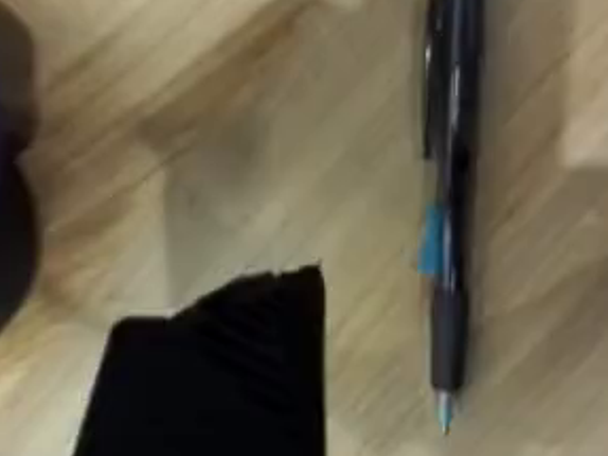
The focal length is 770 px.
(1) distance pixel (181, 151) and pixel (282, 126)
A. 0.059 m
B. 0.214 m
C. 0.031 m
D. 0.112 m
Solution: C
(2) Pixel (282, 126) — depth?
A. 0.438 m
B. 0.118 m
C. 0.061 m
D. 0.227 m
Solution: D
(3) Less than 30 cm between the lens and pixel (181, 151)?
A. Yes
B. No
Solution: A
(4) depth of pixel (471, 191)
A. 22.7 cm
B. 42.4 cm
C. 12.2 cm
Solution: A
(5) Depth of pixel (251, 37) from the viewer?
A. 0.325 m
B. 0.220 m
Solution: B
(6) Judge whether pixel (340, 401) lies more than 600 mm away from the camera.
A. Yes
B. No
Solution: B
